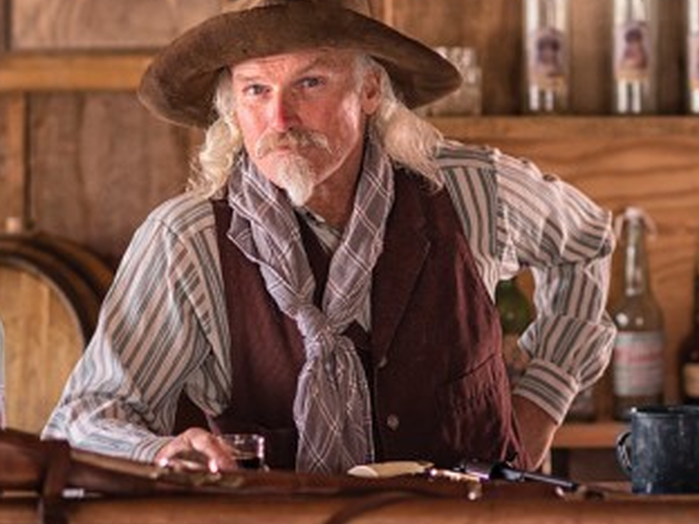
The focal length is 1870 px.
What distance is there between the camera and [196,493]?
1.78 m

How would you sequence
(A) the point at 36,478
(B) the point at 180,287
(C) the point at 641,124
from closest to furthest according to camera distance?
(A) the point at 36,478 < (B) the point at 180,287 < (C) the point at 641,124

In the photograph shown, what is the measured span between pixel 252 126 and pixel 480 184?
413 mm

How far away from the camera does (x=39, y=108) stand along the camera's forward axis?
13.5 feet

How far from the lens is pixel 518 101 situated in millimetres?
3972

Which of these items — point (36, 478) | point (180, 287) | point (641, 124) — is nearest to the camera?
point (36, 478)

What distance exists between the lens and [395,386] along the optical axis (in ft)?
8.50

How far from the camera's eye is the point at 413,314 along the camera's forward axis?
2636 mm

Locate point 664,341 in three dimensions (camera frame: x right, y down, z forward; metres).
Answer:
(0.67, 0.17, 3.95)

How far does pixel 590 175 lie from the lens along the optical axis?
396cm

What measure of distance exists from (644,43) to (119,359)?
5.54 feet

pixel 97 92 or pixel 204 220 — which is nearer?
pixel 204 220

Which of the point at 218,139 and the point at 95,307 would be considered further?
the point at 95,307

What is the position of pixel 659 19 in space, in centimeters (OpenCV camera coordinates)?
(66, -51, 394)

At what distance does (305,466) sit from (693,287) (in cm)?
171

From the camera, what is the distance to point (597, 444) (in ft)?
12.3

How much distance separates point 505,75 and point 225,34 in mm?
1512

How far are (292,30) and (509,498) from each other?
95 cm

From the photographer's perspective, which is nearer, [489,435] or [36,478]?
[36,478]

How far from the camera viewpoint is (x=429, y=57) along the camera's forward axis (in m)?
2.73

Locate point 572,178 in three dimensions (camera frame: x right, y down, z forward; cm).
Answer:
(47, -18, 397)

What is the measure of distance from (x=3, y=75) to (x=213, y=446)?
214 centimetres

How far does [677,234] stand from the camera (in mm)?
3994
